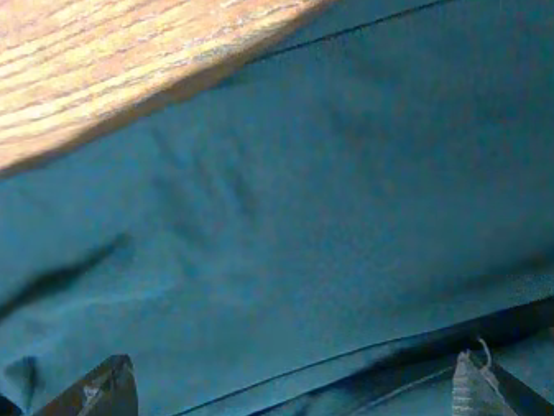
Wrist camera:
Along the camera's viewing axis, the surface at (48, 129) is 232 mm out.
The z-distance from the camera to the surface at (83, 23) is 210 mm.
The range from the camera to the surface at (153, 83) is 210 mm.
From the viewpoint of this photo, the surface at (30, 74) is 226 mm away.
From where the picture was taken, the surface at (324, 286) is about 217 mm away.
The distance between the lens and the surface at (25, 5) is 215 mm.
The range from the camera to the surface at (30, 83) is 227 mm.
